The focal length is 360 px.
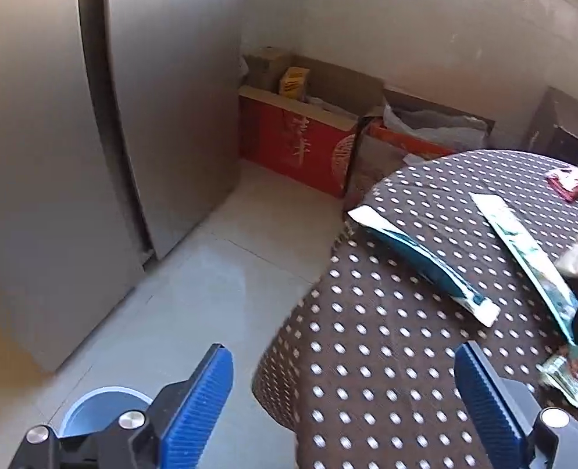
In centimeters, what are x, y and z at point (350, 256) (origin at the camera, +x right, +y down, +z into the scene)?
(3.7, 1.3, 21.2)

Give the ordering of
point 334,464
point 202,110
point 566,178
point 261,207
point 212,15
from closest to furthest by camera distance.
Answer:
point 334,464, point 566,178, point 212,15, point 202,110, point 261,207

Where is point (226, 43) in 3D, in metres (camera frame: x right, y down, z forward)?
(-0.187, -0.522, 0.875)

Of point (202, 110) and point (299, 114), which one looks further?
point (299, 114)

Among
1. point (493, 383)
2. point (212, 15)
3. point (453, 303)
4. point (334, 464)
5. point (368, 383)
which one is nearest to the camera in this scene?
point (493, 383)

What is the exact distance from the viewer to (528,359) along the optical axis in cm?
16.3

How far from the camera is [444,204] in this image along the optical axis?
253 millimetres

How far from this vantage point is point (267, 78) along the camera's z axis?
1161 millimetres

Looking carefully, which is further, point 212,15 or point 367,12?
point 367,12

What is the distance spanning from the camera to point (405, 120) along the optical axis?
995 millimetres

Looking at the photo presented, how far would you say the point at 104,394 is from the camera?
1.792 ft

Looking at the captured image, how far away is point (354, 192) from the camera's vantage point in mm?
1141

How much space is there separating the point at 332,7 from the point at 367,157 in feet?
1.93

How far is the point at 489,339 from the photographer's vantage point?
0.568 feet

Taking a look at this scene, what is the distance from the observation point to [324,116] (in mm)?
1100

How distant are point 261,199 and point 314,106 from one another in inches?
14.93

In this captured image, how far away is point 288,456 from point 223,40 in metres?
1.05

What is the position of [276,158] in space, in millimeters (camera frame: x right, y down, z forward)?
(-51, -288, 1345)

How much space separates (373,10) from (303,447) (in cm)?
125.1

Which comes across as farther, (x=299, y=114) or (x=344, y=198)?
(x=344, y=198)

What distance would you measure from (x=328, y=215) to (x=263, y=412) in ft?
2.34

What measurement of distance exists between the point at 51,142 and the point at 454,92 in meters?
1.14

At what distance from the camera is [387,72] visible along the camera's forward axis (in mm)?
1133
